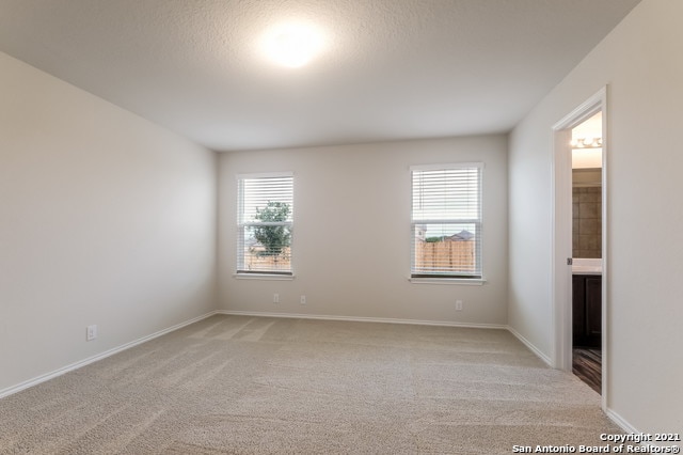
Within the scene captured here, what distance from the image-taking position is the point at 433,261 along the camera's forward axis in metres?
4.32

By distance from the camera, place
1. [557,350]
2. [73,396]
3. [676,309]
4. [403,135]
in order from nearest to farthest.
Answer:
[676,309]
[73,396]
[557,350]
[403,135]

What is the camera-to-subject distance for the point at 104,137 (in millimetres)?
3088

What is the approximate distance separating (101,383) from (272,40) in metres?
2.98

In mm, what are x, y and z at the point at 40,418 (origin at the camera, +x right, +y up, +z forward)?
(-1987, -1256, 2027)

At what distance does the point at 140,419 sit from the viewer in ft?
6.64

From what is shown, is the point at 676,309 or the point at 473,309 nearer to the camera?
the point at 676,309

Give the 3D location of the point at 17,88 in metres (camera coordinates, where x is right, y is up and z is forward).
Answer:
(-2.51, 1.08, 2.38)

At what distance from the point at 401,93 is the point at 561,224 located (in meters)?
1.90

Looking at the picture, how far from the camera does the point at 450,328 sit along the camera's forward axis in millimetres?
4070

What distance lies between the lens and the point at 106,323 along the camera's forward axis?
309cm

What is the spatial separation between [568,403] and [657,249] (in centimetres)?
129

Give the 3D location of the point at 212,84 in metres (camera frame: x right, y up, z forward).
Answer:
(-1.15, 1.27, 2.74)

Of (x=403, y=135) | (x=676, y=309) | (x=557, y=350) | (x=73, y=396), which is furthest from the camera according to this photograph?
(x=403, y=135)

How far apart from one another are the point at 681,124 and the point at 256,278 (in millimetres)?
4602

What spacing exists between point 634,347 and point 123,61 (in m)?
4.00

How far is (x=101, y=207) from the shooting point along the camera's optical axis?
3.06 metres

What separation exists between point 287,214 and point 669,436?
425cm

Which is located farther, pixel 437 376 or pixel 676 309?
pixel 437 376

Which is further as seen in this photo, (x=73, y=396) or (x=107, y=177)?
(x=107, y=177)

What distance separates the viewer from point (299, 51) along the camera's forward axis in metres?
2.16

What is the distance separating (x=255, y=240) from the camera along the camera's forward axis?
4.86 m

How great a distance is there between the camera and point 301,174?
4668 millimetres
